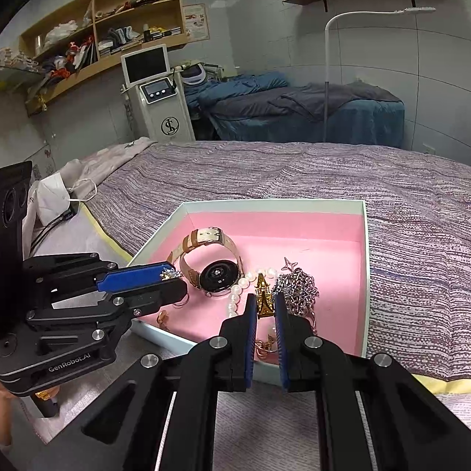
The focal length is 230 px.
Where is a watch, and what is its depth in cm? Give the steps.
Position in the image: (221, 274)
Opposite edges: (185, 236), (234, 284)
Apparent size = √((234 − 185)² + (284 − 236)²) = 69 px
True size ≈ 6.0 cm
Distance from the camera = focal length × true size / apparent size = 230 × 6.0 / 69 = 20.0 cm
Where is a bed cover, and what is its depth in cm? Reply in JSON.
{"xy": [445, 233], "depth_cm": 18.3}
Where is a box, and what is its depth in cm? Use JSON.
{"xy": [321, 234], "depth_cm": 21.9}
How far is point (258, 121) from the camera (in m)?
1.058
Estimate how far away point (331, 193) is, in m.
0.284
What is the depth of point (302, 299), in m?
0.168
